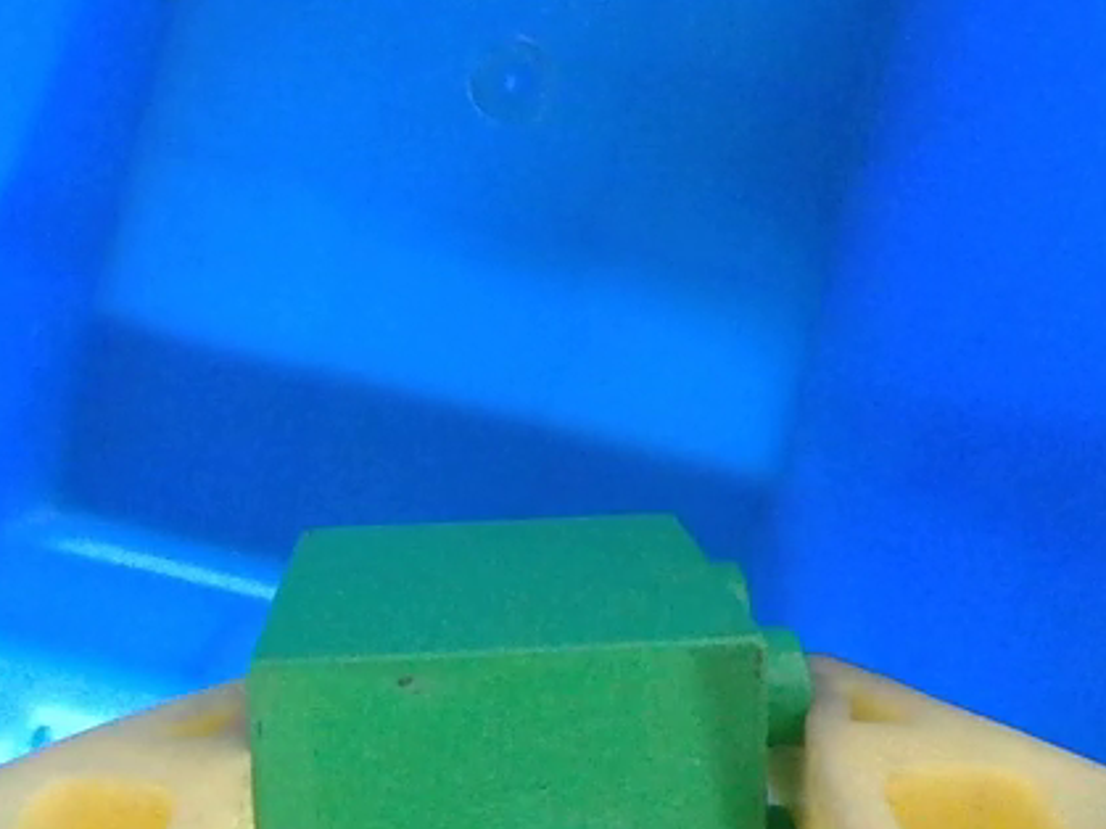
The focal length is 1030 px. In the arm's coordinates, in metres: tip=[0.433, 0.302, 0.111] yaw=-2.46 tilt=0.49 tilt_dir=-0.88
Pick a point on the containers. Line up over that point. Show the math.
Containers: pixel (1033, 209)
Spot straight below the gripper: (530, 718)
Offset right in the picture ≈ 0.060 m
Offset up in the picture ≈ 0.049 m
Picture right, in the arm's axes = (cos(yaw), sin(yaw)) = (cos(-2.46), sin(-2.46)) = (-0.777, -0.630)
Picture up, in the arm's axes = (-sin(yaw), cos(yaw)) = (0.630, -0.777)
Move = offset right · picture right + offset up · picture up = 0.060 · (-0.777, -0.630) + 0.049 · (0.630, -0.777) = (-0.016, -0.076) m
Goal = tip + move = (0.433, 0.302) + (-0.016, -0.076) = (0.417, 0.226) m
Length of the move = √((-0.016)² + (-0.076)²) = 0.078 m
Lined up before the move (within 0.02 m)? 0.078 ≥ 0.02, so no
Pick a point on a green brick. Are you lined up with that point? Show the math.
Green brick: pixel (505, 695)
Spot straight below the gripper: (530, 718)
Offset right in the picture ≈ -0.002 m
Offset up in the picture ≈ 0.008 m
Picture right, in the arm's axes = (cos(yaw), sin(yaw)) = (cos(-2.46), sin(-2.46)) = (-0.777, -0.630)
Picture up, in the arm's axes = (-sin(yaw), cos(yaw)) = (0.630, -0.777)
Move = offset right · picture right + offset up · picture up = -0.002 · (-0.777, -0.630) + 0.008 · (0.630, -0.777) = (0.007, -0.005) m
Goal = tip + move = (0.433, 0.302) + (0.007, -0.005) = (0.440, 0.297) m
Length of the move = √(0.007² + (-0.005)²) = 0.009 m
Lined up (within 0.02 m)? 0.009 < 0.02, so yes
